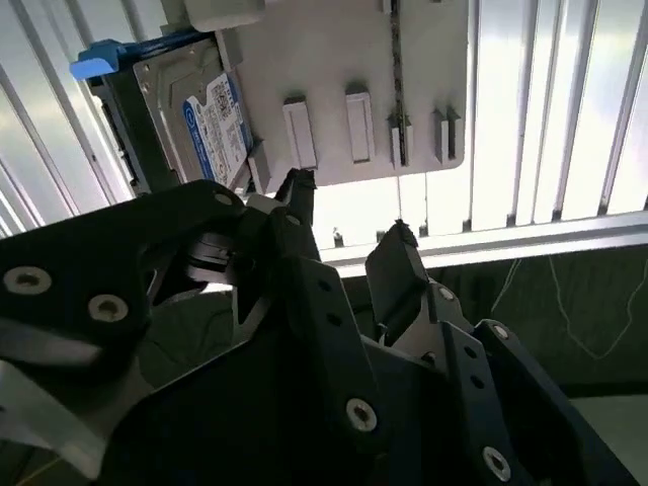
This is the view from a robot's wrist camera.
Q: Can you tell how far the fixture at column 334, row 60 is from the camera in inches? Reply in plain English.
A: Estimated at 11.4 in.
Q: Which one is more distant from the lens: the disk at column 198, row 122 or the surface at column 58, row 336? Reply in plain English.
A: The disk at column 198, row 122 is deeper.
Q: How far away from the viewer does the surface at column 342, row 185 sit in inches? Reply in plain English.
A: Depth: 13.8 in.
